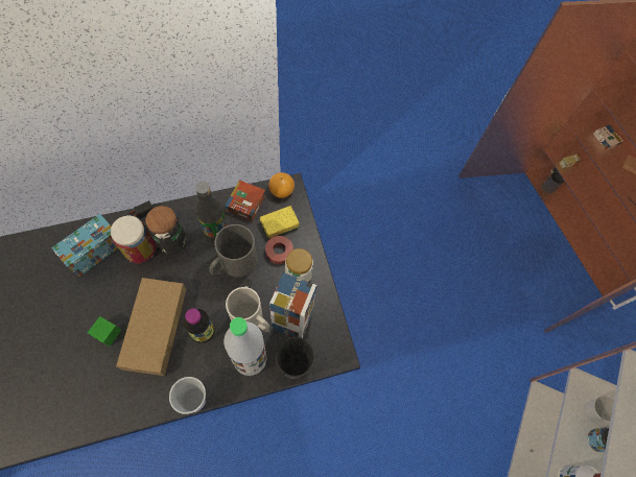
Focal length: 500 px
camera depth of the box at column 291, row 306: 0.99 metres
camera depth of the mug at column 235, row 247: 1.26 metres
camera depth of the point at column 249, row 279: 1.23 metres
camera depth of the point at column 124, row 199: 1.78 metres
camera depth of the point at column 543, row 440: 1.96 metres
